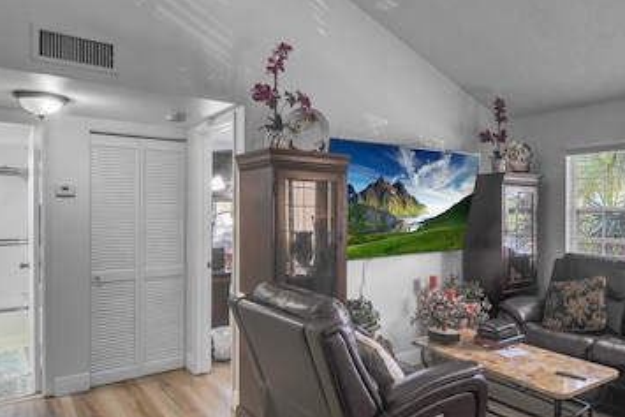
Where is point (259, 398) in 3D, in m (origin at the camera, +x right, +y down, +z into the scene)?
(-0.29, 1.11, 2.93)

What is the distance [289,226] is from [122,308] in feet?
6.03

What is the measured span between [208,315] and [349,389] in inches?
96.8

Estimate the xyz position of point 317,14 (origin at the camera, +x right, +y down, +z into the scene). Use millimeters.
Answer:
(68, -1436, 3802)

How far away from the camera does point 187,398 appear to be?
3.76 metres

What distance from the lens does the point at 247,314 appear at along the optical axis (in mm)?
2522

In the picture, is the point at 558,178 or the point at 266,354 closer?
the point at 266,354

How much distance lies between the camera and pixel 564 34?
3376 mm

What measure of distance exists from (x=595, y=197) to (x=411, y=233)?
5.56 ft

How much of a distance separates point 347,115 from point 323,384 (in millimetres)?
2374

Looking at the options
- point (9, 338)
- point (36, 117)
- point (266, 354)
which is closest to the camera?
point (266, 354)

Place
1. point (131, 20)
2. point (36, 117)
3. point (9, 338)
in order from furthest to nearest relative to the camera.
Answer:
point (9, 338) > point (36, 117) > point (131, 20)

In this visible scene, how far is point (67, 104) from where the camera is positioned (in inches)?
141

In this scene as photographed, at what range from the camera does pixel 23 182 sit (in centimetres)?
591

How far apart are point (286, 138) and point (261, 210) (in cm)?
50

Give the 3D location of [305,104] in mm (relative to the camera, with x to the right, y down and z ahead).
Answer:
(-21, -674, 3322)

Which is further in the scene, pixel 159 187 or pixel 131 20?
pixel 159 187

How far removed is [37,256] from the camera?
3.99 meters

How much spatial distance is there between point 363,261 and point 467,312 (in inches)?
38.8

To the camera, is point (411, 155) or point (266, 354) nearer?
point (266, 354)

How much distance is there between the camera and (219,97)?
3.35m

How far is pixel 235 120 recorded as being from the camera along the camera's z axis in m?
3.55

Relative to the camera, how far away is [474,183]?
4.40 metres
